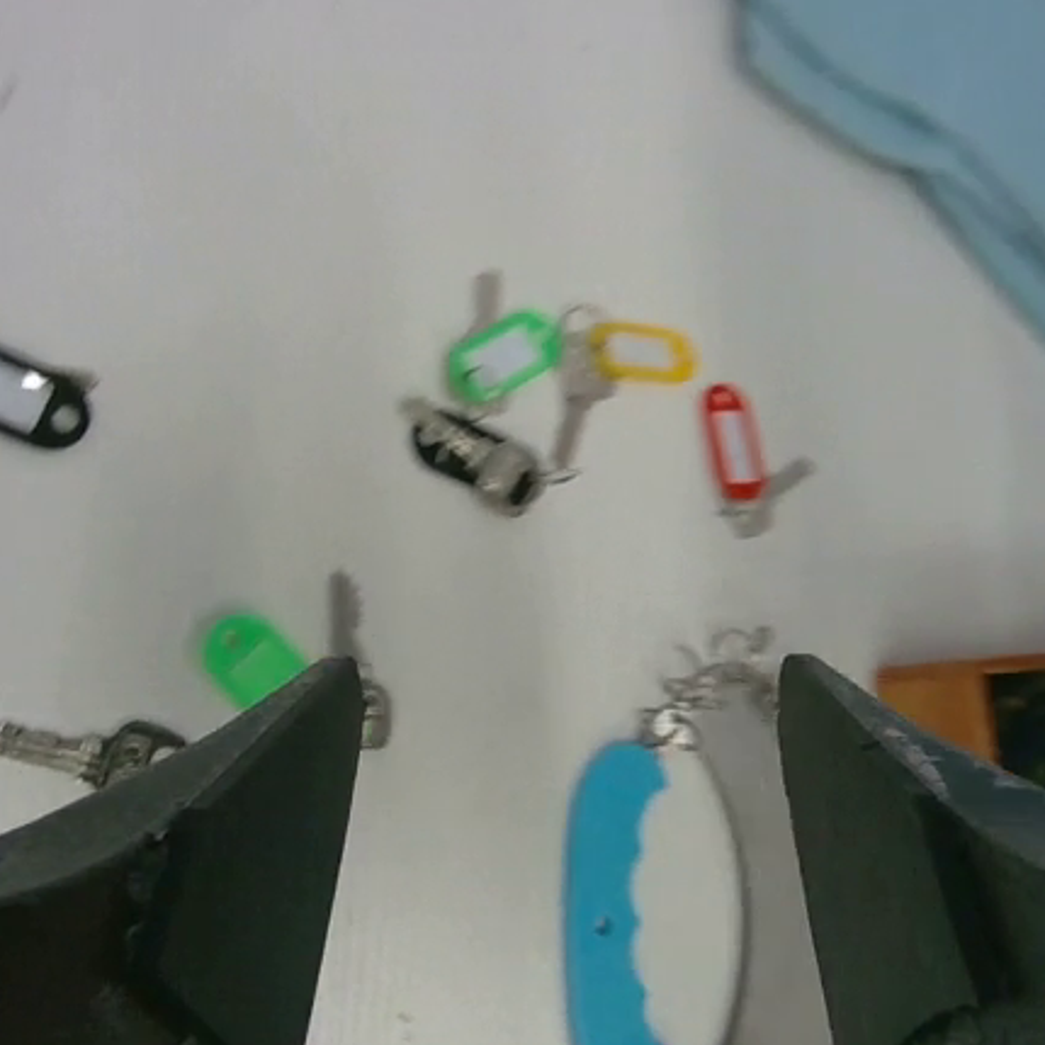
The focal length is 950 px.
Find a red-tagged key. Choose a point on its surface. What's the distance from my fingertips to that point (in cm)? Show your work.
Where the fingertips would meet: at (565, 678), depth: about 14.9 cm
Red-tagged key: at (725, 409), depth: about 37.8 cm
Forward = object depth - fingertip depth = 37.8 - 14.9 = 22.9 cm
Right of the fingertips: about 6.0 cm
Down from the fingertips: about -7.7 cm
Total distance = sqrt(forward^2 + right^2 + down^2) = sqrt(22.9^2 + 6.0^2 + (-7.7)^2) = 24.9 cm
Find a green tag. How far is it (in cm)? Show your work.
Location: (244, 654)
Opposite edges: (218, 687), (275, 631)
Apparent size = sqrt((275 - 218)^2 + (687 - 631)^2) = 80 px
Physical size: about 2.2 cm
Distance from the camera = focal length * physical size / apparent size = 950 * 2.2 / 80 = 26.1 cm
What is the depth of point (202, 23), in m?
0.30
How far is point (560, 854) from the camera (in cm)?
30.4
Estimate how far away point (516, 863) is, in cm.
29.6
